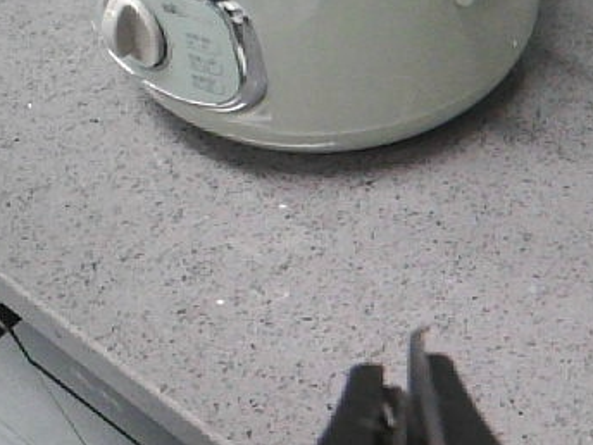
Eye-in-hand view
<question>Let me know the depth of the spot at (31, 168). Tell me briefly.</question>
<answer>Maybe 471mm.</answer>
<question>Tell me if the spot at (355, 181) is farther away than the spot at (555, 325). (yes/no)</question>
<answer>yes</answer>
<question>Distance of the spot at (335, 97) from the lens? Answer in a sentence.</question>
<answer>It's 400mm away.</answer>
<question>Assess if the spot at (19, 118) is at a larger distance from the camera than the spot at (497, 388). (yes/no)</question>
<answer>yes</answer>
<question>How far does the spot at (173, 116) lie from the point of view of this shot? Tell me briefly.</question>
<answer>Depth: 488mm.</answer>
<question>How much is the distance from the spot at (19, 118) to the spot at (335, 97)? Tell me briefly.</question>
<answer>Roughly 198mm.</answer>
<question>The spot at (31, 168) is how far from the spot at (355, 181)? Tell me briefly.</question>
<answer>Best guess: 173mm.</answer>
